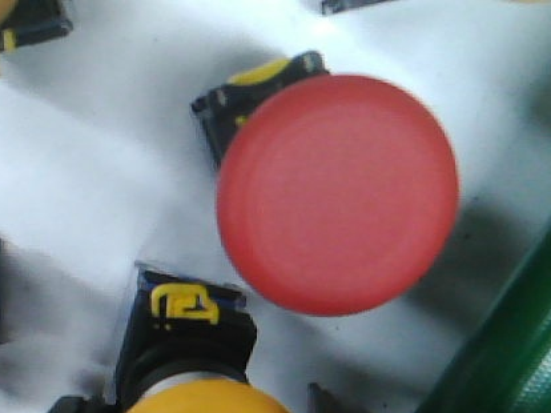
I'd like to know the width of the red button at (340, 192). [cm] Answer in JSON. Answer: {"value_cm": 3.8}
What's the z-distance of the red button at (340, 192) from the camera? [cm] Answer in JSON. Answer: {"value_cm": 10.1}
